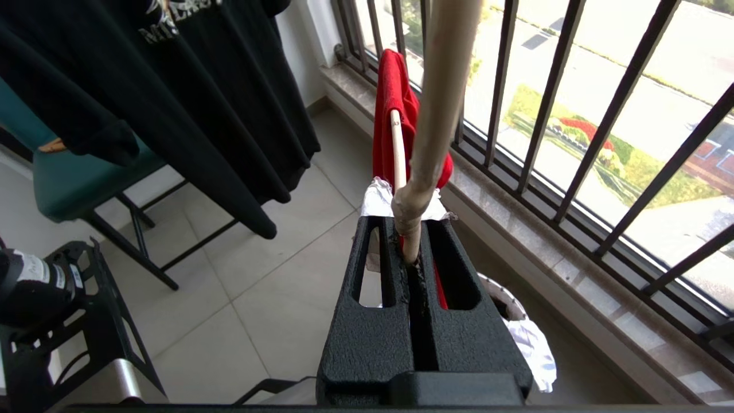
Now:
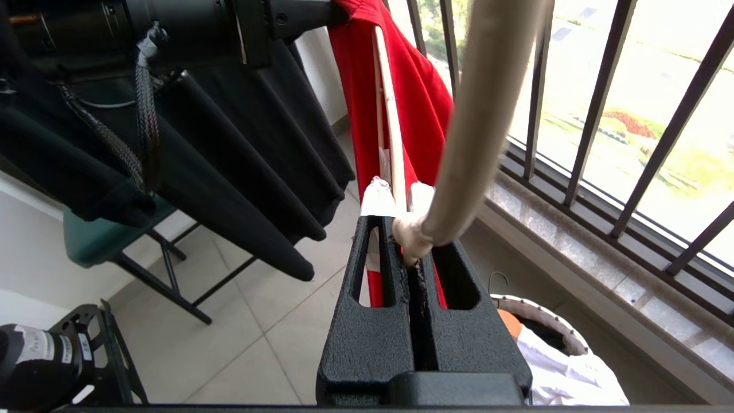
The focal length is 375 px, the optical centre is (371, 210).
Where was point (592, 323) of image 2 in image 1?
[532, 298]
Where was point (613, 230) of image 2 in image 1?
[555, 216]
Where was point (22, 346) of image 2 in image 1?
[22, 266]
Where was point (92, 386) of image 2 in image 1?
[83, 310]
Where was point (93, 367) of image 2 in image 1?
[84, 294]
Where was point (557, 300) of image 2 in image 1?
[506, 278]
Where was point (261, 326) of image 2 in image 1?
[229, 294]
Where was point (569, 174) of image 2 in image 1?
[522, 164]
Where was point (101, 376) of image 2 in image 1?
[92, 301]
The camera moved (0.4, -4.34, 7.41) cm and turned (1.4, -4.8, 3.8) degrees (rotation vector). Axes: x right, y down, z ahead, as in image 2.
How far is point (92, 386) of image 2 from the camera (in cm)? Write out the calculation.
Same point in image 1: (83, 310)
Lens distortion: small
With the camera's turn undone = (83, 310) rotated by (-1.4, 4.8, -3.8) degrees = (135, 331)
Disparity in y = 331 - 386 = -55 px
Pixels from centre = 331 - 210 = 121 px
Depth = (focal length * move down - pixels from centre * move ahead) / disparity = (375 * (-4.34) - 121 * 7.41) / (-55) = (-1627.5 - 896.61) / (-55) = -2524.11 / (-55) = 45.9 cm
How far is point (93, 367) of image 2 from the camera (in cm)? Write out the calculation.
Same point in image 1: (84, 294)
Lens distortion: small
With the camera's turn undone = (84, 294) rotated by (-1.4, 4.8, -3.8) degrees = (135, 316)
Disparity in y = 316 - 367 = -51 px
Pixels from centre = 316 - 210 = 106 px
Depth = (focal length * move down - pixels from centre * move ahead) / disparity = (375 * (-4.34) - 106 * 7.41) / (-51) = (-1627.5 - 785.46) / (-51) = -2412.96 / (-51) = 47.3 cm
